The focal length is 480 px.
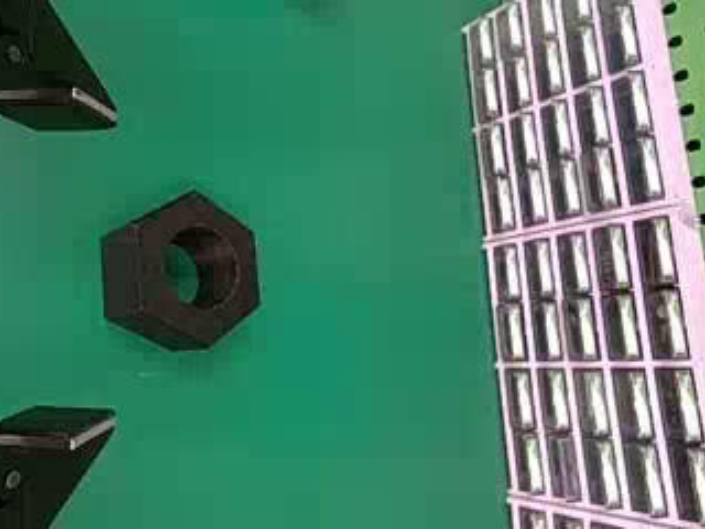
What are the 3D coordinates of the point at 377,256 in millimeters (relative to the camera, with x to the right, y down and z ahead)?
(26, -8, 495)

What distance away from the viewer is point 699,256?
23.61 inches

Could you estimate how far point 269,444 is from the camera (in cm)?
36.4

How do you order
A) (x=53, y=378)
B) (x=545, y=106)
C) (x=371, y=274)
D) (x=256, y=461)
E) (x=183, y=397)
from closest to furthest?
(x=53, y=378) → (x=183, y=397) → (x=256, y=461) → (x=371, y=274) → (x=545, y=106)

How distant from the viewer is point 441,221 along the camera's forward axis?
595 mm

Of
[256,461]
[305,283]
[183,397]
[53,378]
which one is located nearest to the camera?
[53,378]

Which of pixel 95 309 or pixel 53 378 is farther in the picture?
pixel 95 309

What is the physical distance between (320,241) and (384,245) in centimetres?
9.2

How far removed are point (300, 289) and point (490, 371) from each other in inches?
13.05

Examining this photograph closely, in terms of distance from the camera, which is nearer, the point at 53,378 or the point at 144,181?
the point at 53,378

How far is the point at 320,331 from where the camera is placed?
0.421 metres

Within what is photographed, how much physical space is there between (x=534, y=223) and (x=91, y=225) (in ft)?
1.690

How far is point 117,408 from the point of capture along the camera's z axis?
0.286 meters

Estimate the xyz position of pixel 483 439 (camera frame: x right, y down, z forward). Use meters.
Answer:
(0.161, 0.216, 0.590)

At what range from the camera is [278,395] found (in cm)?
37.7

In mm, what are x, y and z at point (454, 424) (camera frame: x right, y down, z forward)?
(117, 184, 552)

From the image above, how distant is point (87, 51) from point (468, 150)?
498 millimetres

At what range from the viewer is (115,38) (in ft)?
1.054

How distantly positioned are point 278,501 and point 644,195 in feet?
1.618

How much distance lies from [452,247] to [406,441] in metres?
0.246

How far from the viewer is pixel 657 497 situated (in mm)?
510

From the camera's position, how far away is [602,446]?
1.794 ft

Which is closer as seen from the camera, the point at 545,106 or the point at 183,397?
the point at 183,397
